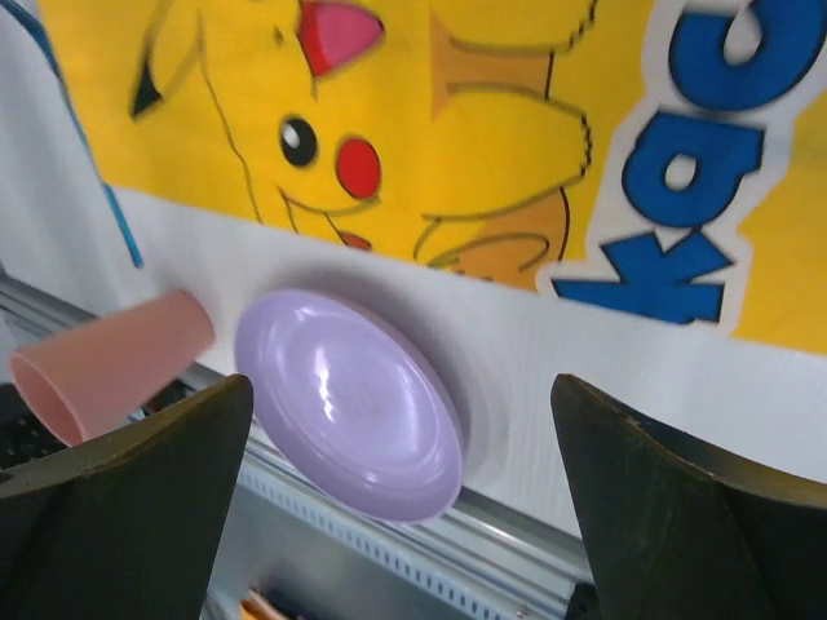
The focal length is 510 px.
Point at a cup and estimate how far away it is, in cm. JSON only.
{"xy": [91, 375], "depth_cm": 34.9}
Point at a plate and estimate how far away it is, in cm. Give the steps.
Position in the image: (354, 406)
Edges: (252, 304), (451, 503)
Size in pixels = √((451 − 252)² + (503 − 304)²) = 281 px
True size ≈ 19.2 cm
Depth = focal length × true size ÷ size in pixels = 510 × 19.2 ÷ 281 = 34.8 cm
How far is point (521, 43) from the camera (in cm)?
20.2
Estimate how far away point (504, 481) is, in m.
0.337
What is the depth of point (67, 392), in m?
0.335
